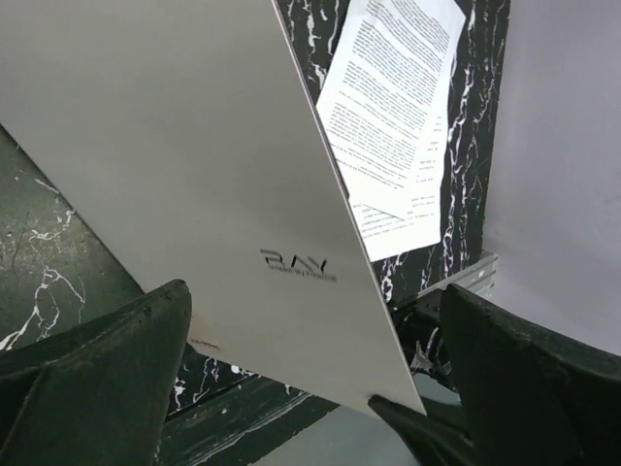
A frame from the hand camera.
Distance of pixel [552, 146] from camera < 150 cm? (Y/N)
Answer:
Y.
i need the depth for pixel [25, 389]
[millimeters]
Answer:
66 mm.
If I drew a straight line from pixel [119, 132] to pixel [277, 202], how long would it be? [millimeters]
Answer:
96 mm.
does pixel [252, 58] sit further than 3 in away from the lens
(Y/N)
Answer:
Y.
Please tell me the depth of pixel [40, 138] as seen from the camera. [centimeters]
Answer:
26.0 cm.
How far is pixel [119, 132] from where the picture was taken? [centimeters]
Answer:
21.4 cm.
